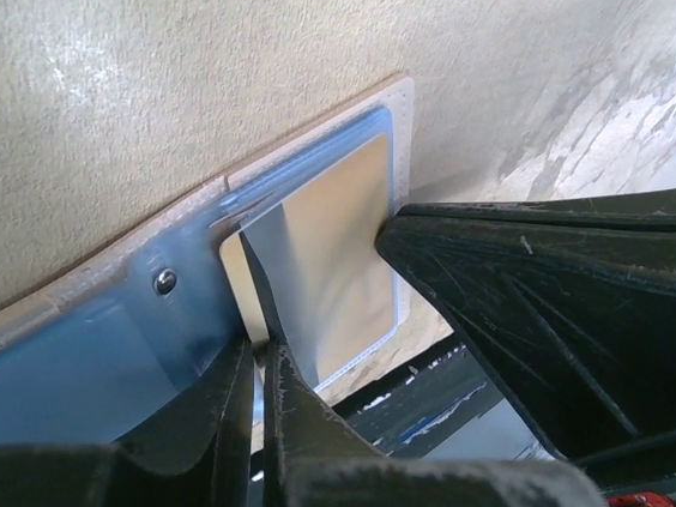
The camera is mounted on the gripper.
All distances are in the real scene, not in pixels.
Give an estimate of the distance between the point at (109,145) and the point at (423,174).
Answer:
Around 10.5 cm
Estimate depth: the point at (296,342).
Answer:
Around 15.9 cm
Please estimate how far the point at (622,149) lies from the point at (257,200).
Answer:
Around 25.6 cm
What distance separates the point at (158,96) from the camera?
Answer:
Around 9.2 cm
